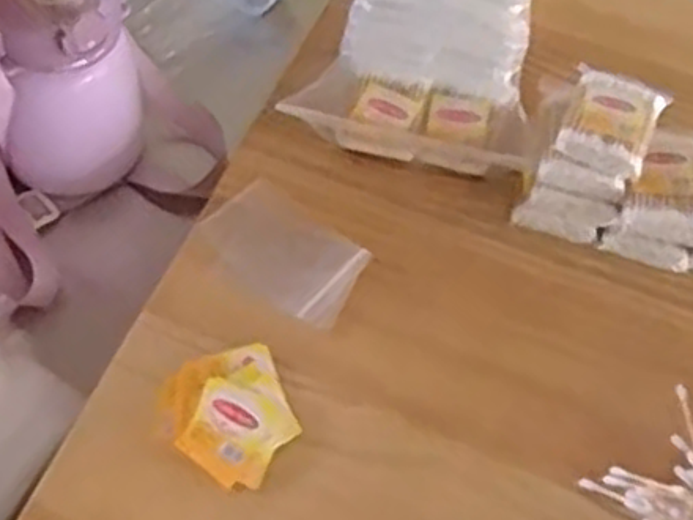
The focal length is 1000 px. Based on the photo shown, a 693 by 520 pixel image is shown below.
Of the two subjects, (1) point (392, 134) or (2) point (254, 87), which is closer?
(1) point (392, 134)

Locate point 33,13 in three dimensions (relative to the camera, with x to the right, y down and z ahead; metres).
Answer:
(-0.193, -0.152, 0.592)

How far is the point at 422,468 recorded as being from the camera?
0.596 metres

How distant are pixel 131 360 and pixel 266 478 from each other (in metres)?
0.108

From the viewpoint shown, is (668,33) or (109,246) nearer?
(109,246)

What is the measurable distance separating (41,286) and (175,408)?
5.56 inches

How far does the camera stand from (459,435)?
60.9cm

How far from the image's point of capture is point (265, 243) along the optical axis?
0.649m

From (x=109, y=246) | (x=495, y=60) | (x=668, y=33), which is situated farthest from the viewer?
(x=668, y=33)

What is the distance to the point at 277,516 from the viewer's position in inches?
22.21

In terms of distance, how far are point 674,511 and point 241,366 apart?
0.247 m

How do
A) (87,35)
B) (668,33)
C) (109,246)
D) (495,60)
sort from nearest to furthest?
(87,35) → (495,60) → (109,246) → (668,33)

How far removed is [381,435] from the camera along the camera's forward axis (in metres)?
0.602

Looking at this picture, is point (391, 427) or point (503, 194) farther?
point (503, 194)

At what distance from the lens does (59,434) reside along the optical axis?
0.588 metres

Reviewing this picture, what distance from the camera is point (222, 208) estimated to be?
2.177 feet

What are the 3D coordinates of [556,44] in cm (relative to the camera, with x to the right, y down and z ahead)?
(16.6, -17.1, 79.5)

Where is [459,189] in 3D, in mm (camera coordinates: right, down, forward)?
(78, -50, 704)

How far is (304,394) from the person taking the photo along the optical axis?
1.994 feet

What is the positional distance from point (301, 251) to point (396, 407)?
0.383 feet

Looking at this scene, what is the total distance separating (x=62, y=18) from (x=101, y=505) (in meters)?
0.287

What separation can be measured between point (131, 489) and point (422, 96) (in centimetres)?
31.4

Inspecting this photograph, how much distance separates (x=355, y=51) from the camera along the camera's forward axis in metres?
0.667
